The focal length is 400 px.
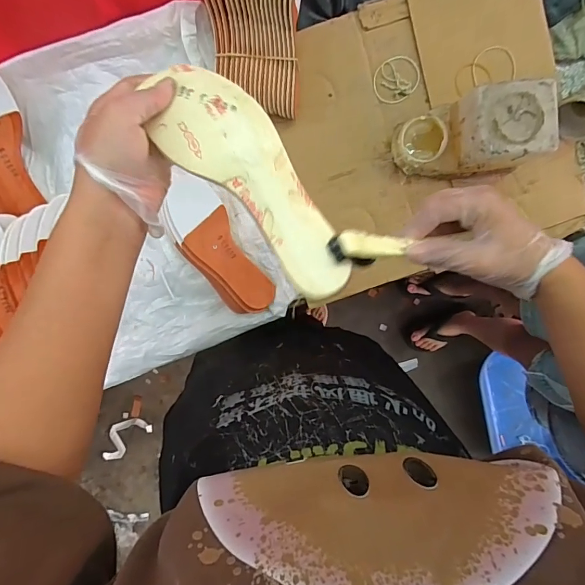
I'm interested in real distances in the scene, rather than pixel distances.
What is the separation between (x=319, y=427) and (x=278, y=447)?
1.53 inches

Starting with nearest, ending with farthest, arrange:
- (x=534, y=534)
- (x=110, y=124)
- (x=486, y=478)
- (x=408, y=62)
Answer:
(x=534, y=534) < (x=486, y=478) < (x=110, y=124) < (x=408, y=62)

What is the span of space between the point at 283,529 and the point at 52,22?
2.216ft

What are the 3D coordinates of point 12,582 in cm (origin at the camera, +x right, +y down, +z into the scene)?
(-14.4, 15.0, 21.0)

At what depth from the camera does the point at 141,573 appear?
210mm

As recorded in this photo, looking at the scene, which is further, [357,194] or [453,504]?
[357,194]

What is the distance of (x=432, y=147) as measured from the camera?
24.89 inches

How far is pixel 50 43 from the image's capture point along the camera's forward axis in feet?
1.837

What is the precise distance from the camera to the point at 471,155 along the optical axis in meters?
0.576

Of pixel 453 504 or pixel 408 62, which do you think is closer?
pixel 453 504

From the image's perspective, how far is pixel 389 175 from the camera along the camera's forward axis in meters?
0.668

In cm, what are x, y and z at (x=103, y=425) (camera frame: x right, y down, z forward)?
(-66.4, 46.7, 142.0)

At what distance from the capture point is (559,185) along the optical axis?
68.4 centimetres

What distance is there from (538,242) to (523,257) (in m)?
0.020

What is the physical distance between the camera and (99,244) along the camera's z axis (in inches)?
11.35

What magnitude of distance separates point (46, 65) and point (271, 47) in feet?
1.062

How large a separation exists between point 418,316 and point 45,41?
1.288 metres

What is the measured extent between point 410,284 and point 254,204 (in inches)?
45.87

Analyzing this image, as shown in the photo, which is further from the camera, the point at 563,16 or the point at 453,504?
the point at 563,16

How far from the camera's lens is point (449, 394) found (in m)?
1.430

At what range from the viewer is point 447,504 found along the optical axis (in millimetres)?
210

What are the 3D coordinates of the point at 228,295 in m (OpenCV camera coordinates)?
(-0.104, 0.004, 0.652)

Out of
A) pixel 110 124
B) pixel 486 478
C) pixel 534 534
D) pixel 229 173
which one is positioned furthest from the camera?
pixel 229 173
